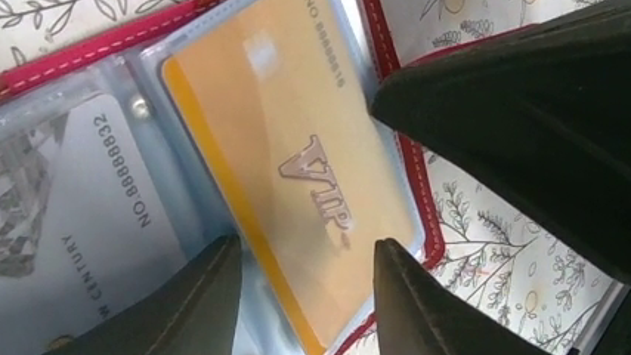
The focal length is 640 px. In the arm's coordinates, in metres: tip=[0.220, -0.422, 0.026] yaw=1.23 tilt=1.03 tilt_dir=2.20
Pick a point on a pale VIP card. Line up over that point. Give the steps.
Pale VIP card: at (24, 246)
Going straight down, the gripper lands at: (286, 242)
Offset right in the image: about -0.062 m
Offset up in the image: about 0.009 m
Image right, in the arm's axes = (cos(yaw), sin(yaw)) = (cos(1.23), sin(1.23)) = (0.334, 0.942)
Image up, in the arm's axes = (-sin(yaw), cos(yaw)) = (-0.942, 0.334)
Move = offset right * image right + offset up * image up = -0.062 * (0.334, 0.942) + 0.009 * (-0.942, 0.334) = (-0.029, -0.055) m
Target = tip + move = (0.220, -0.422) + (-0.029, -0.055) = (0.191, -0.477) m
Distance to move = sqrt((-0.029)^2 + (-0.055)^2) = 0.062 m
Already lined up (within 0.02 m)? 0.062 >= 0.02, so no
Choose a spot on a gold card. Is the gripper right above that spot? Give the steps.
Gold card: at (263, 86)
Going straight down, the gripper lands at: (286, 242)
Offset right in the image: about -0.007 m
Offset up in the image: about 0.038 m
Image right, in the arm's axes = (cos(yaw), sin(yaw)) = (cos(1.23), sin(1.23)) = (0.334, 0.942)
Image up, in the arm's axes = (-sin(yaw), cos(yaw)) = (-0.942, 0.334)
Move = offset right * image right + offset up * image up = -0.007 * (0.334, 0.942) + 0.038 * (-0.942, 0.334) = (-0.038, 0.006) m
Target = tip + move = (0.220, -0.422) + (-0.038, 0.006) = (0.182, -0.416) m
Distance to move = sqrt((-0.038)^2 + 0.006^2) = 0.038 m
Lined up (within 0.02 m)? 0.038 >= 0.02, so no
